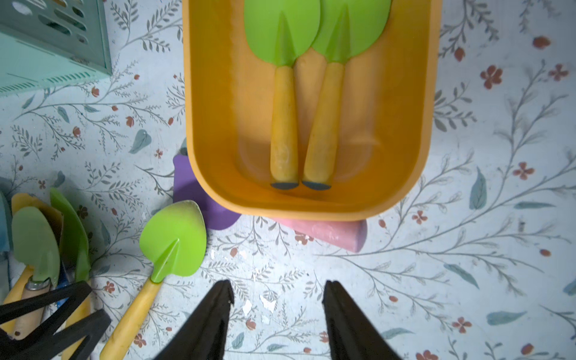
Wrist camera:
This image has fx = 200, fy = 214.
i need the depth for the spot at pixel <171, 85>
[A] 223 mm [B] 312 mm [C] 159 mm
[A] 223 mm
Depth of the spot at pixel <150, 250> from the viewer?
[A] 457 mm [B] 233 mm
[B] 233 mm
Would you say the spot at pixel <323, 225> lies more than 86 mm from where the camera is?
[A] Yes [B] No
[A] Yes
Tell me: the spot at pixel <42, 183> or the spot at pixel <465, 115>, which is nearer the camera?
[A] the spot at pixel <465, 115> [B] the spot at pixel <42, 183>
[A] the spot at pixel <465, 115>
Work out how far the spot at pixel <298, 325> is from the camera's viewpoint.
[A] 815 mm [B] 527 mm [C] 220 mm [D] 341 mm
[C] 220 mm
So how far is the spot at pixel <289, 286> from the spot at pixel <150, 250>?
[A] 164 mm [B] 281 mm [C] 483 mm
[A] 164 mm
